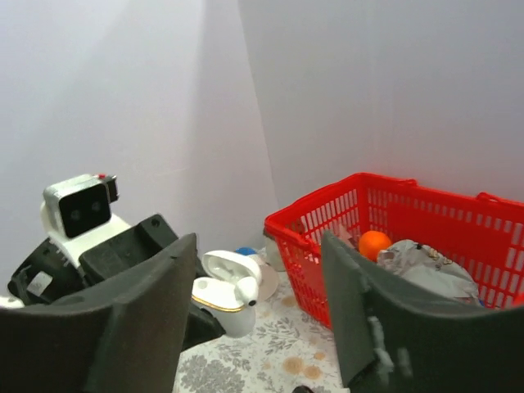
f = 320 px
How far off is the charging case from whoever took this picture? A rough figure will do. Write numbers in words.
Answer:
Eight inches.
Judging from the image, how far is the white earbud @ <246, 286> from the charging case @ <214, 296>? A rough figure will do. Write numbers in words.
Answer:
One inch.
